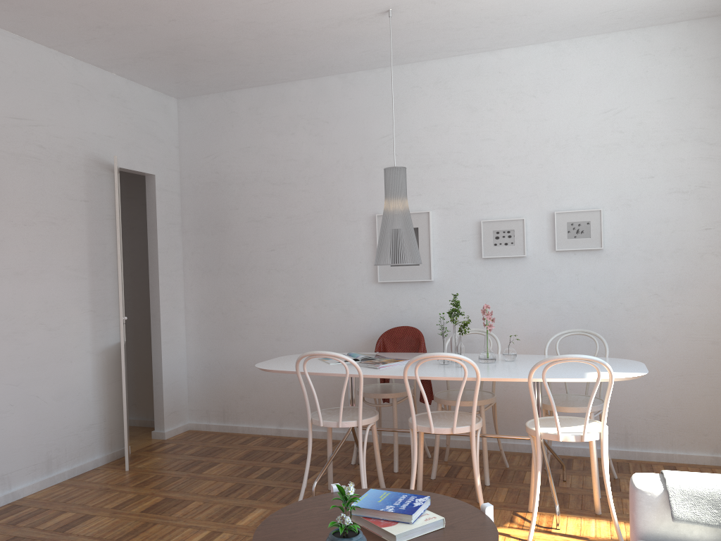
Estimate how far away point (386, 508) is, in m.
1.641
